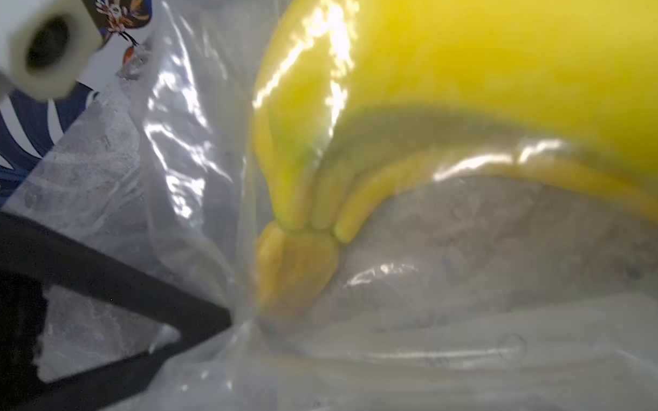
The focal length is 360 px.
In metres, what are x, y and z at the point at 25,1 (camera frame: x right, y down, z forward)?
(-0.079, -0.049, 0.115)

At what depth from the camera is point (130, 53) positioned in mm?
628

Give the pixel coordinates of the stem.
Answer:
[294,262]

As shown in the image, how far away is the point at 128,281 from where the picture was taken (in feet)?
0.404

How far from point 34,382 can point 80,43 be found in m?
0.094

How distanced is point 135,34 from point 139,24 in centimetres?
1.6

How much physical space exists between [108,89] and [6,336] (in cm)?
48.5

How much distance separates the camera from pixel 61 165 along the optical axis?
45.1cm

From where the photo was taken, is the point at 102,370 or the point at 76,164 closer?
the point at 102,370

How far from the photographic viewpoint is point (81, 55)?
0.127m

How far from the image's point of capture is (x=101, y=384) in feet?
0.375

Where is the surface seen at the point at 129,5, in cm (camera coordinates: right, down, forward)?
(-28.8, -27.2, 62.2)

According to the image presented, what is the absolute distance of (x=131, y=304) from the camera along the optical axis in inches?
4.87

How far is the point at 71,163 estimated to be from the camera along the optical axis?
0.438 metres

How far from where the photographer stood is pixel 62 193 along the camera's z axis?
401mm

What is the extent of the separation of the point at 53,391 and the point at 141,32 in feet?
2.079
